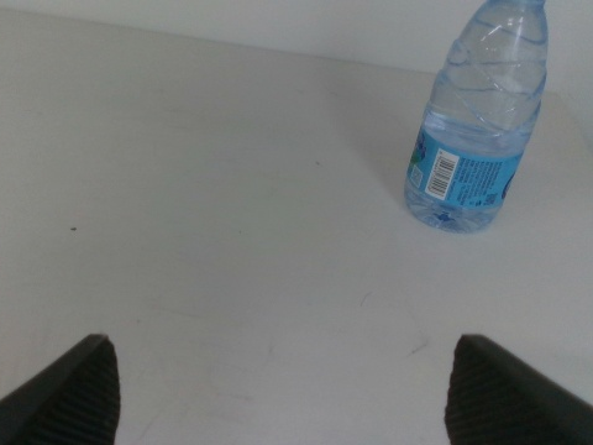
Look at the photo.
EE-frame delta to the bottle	122 mm to the right, 23 mm up, 224 mm forward
